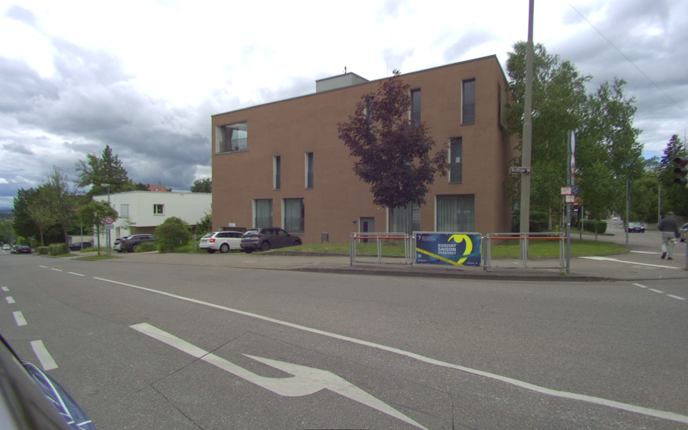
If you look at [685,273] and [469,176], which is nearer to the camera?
[685,273]

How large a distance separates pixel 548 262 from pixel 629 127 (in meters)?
12.7

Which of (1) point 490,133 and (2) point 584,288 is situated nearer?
(2) point 584,288

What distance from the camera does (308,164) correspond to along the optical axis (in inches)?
1036

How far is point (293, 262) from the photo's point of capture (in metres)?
14.9

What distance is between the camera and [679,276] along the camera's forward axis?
8.96m

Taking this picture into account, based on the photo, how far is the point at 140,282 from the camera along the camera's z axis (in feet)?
35.6

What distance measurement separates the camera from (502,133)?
70.4ft

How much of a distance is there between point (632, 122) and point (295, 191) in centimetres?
2038

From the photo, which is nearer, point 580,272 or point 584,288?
point 584,288

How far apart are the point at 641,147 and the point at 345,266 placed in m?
18.0

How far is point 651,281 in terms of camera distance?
8.61 m

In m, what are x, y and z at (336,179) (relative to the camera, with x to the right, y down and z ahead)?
(-0.18, -2.30, 24.57)

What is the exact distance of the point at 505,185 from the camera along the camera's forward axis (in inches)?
877

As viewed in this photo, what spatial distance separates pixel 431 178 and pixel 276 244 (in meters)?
10.0

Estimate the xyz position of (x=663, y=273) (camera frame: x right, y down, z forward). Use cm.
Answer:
(845, 151, 930)

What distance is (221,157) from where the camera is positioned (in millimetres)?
30833

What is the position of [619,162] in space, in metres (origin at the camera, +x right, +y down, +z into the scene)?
(15.27, -2.71, 19.43)

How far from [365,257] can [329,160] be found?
11.9 meters

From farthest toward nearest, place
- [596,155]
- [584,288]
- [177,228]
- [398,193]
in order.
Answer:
[177,228], [596,155], [398,193], [584,288]

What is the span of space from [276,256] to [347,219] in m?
7.32

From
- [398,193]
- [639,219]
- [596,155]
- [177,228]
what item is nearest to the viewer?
[398,193]

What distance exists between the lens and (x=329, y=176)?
24.8m
